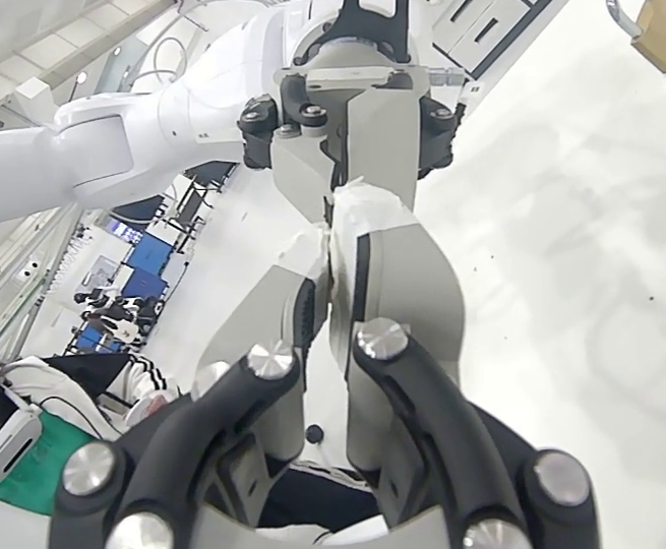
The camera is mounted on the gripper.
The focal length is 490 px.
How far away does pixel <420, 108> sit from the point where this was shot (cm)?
Approximately 19.1 cm
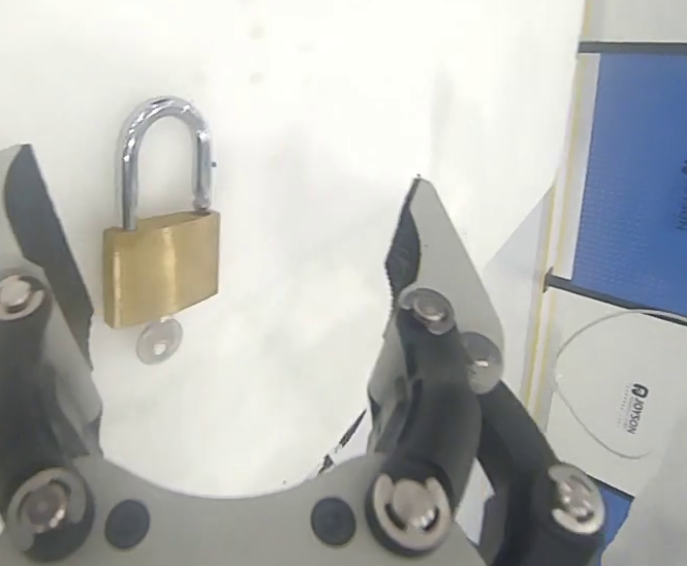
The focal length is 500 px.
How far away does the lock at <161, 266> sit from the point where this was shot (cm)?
Approximately 16.4 cm
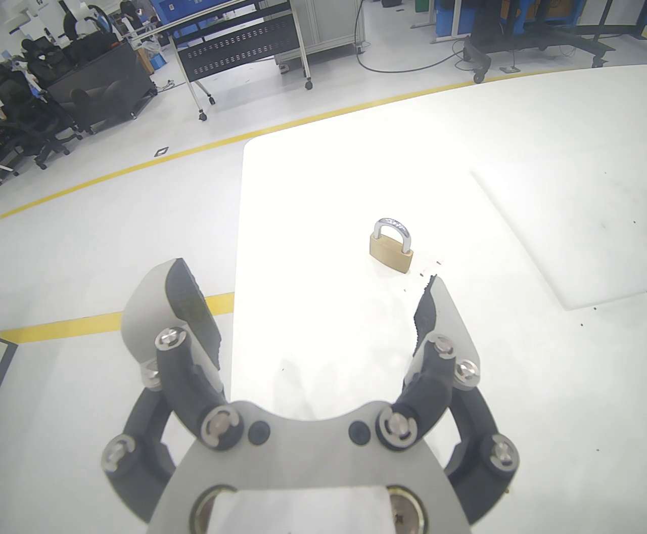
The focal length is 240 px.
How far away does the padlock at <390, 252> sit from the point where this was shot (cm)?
Approximately 23.9 cm
